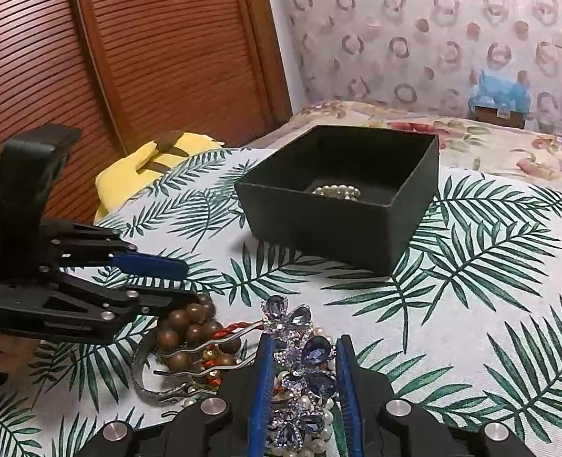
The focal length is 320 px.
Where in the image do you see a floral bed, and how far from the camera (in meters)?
(491, 142), 0.974 meters

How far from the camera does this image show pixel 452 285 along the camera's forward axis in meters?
0.19

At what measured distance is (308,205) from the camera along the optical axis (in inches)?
8.45

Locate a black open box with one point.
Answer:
[339, 205]

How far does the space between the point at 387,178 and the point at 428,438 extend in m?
0.27

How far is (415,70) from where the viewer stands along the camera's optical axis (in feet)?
5.80

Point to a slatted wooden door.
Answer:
(44, 42)

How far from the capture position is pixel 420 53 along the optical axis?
168.2 cm

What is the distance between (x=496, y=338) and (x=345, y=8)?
2.23 metres

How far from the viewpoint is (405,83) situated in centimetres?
185.5

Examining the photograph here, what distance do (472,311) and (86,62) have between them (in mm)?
1077

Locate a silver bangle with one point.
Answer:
[150, 384]

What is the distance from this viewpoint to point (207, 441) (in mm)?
63

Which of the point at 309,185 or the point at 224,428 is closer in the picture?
the point at 224,428

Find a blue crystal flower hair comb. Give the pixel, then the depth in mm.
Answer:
(302, 358), 115 mm

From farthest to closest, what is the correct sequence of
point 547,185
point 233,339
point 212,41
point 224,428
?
point 212,41 > point 547,185 > point 233,339 > point 224,428

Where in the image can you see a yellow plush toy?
(150, 163)

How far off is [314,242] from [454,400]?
145 mm

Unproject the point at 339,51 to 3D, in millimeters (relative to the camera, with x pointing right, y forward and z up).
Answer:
(377, 1973, 1229)

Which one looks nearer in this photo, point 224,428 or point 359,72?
point 224,428

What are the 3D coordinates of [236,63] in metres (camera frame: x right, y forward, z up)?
(-0.193, 1.215, 0.688)

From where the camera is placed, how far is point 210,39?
1080mm

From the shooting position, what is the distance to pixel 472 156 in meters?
0.92
